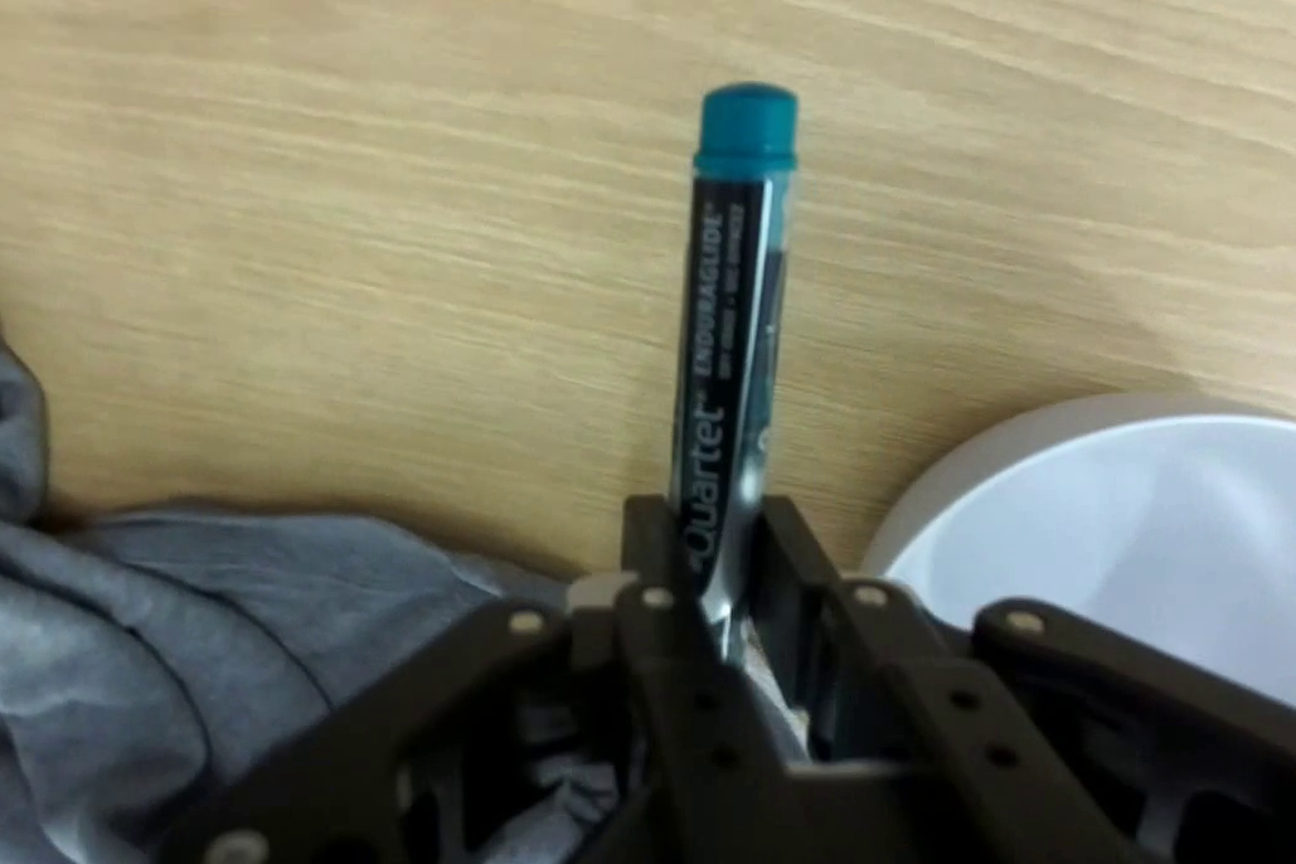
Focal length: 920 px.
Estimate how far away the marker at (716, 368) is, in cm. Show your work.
Actual size ≈ 1.5 cm
Edges: (679, 365), (773, 374)
Apparent size = √((773 − 679)² + (374 − 365)²) = 94 px
Distance = focal length × actual size / apparent size = 920 × 1.5 / 94 = 14.7 cm
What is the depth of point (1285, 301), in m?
0.285
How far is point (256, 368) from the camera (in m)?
0.328
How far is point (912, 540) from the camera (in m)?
0.268
